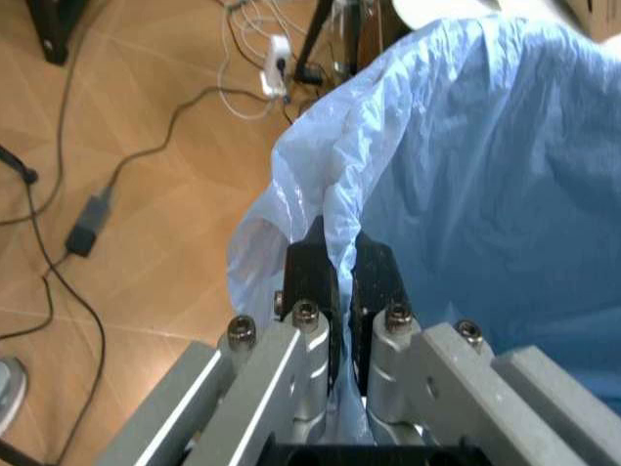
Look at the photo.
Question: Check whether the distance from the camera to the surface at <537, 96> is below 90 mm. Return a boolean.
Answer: False

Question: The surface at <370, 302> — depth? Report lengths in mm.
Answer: The depth is 91 mm.

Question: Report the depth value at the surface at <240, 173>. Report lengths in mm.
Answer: The depth is 1098 mm.

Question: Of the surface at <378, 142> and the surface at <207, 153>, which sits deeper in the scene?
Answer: The surface at <207, 153>, by depth.

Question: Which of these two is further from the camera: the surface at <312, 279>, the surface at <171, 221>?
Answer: The surface at <171, 221> is the farther one.

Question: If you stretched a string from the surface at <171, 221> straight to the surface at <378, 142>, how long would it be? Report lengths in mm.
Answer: ~941 mm

